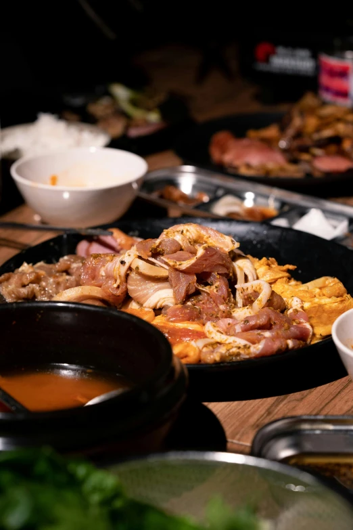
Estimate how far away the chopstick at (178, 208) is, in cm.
104.9
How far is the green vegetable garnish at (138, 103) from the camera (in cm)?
139.8
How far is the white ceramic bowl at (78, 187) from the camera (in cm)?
102.5
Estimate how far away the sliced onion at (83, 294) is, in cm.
83.7
